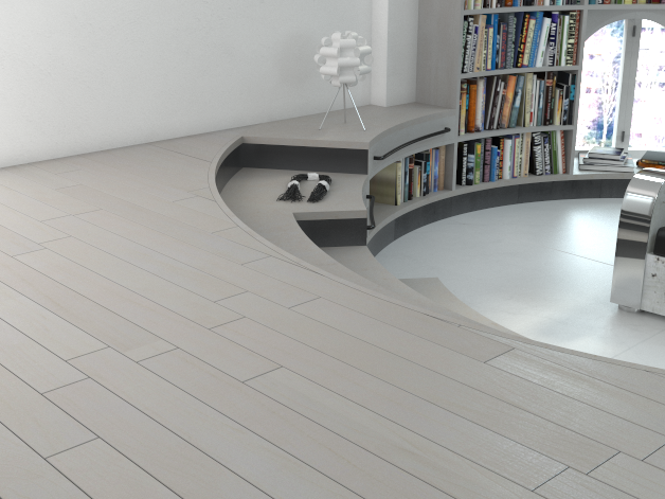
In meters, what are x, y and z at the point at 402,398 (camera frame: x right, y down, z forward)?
(0.17, 0.35, 2.22)

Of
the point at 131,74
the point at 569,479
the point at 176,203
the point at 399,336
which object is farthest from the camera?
the point at 131,74

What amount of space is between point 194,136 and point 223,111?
250mm

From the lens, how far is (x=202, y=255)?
125 inches

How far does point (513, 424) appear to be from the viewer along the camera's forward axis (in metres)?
2.11

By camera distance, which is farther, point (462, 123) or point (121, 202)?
point (462, 123)

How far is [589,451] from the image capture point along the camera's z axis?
6.56 ft

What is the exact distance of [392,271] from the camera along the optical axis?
16.6 feet

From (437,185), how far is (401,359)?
364 cm

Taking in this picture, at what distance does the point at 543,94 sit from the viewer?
244 inches

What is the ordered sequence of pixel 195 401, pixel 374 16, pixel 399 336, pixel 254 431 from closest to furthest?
pixel 254 431, pixel 195 401, pixel 399 336, pixel 374 16

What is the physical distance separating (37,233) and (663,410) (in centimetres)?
226

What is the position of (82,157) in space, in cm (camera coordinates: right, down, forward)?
(-122, -45, 456)

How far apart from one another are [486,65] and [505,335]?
11.9 ft

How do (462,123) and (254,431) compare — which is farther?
(462,123)

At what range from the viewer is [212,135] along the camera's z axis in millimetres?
5062

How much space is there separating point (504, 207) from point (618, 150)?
1005 millimetres

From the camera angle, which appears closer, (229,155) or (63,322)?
(63,322)

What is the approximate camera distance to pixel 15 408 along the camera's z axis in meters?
2.16

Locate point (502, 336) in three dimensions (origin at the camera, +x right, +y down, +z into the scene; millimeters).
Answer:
(463, 237, 2565)

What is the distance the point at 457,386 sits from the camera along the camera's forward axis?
2.28 metres

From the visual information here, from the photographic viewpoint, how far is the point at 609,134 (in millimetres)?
23335

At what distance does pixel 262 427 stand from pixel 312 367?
0.32m
